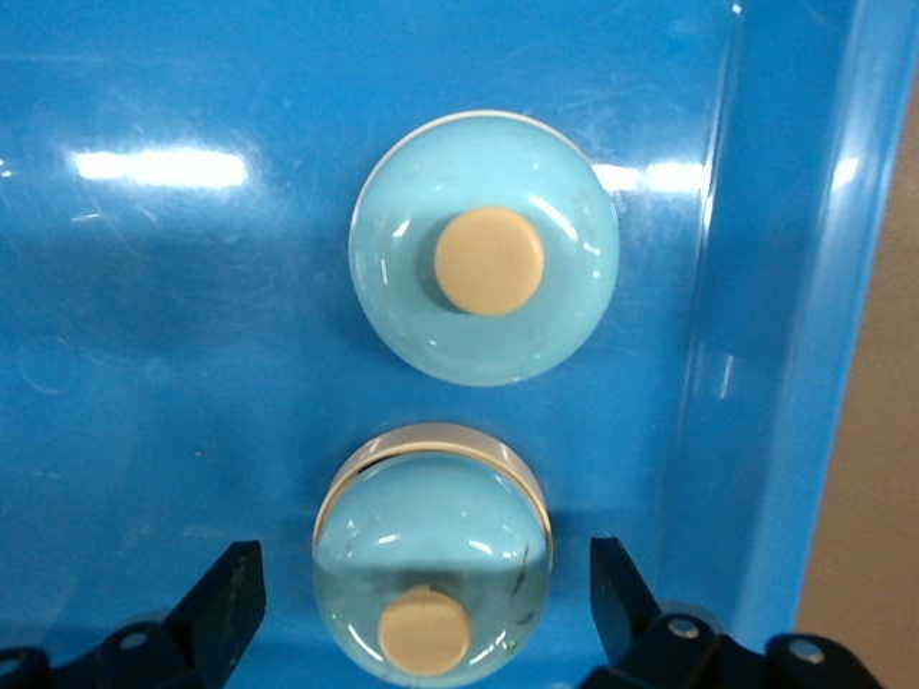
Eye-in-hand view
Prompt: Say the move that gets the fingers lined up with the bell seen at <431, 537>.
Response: right by 0.4 cm and up by 2.2 cm

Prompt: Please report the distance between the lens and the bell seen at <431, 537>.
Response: 12.3 cm

